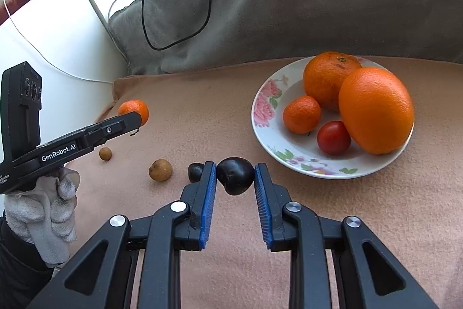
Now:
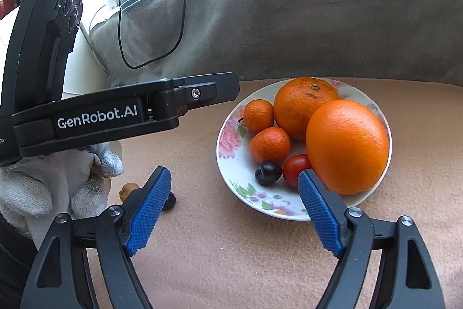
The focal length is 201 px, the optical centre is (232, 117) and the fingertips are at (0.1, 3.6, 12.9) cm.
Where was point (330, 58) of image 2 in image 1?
[351, 36]
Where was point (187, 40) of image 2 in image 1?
[213, 21]
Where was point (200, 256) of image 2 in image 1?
[238, 227]
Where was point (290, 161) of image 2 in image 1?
[324, 128]
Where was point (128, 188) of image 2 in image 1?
[160, 164]
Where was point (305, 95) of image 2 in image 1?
[334, 66]
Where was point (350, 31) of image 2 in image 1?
[368, 11]
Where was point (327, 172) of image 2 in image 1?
[362, 131]
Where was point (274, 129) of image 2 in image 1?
[305, 97]
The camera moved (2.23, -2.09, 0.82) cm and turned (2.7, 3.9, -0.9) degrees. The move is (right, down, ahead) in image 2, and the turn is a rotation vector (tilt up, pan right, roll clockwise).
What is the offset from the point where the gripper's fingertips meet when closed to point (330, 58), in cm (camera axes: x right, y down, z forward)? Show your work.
Match in image 1: (351, 36)
Lens distortion: too large to triangulate
Depth by eye ≈ 23.3 cm
Right of the camera ≈ 12.9 cm
Down from the camera ≈ -7.8 cm
Offset = (right, down, depth) - fingertips = (12.9, -7.8, 23.3) - (0.1, 3.6, 12.9) = (12.8, -11.4, 10.4) cm
Between the fingers? no
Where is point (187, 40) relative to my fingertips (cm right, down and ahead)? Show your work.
Match in image 1: (213, 21)
Lens distortion: too large to triangulate
Depth by eye ≈ 28.4 cm
Right of the camera ≈ -6.8 cm
Down from the camera ≈ -11.8 cm
Offset = (right, down, depth) - fingertips = (-6.8, -11.8, 28.4) - (0.1, 3.6, 12.9) = (-6.9, -15.4, 15.5) cm
Between the fingers? no
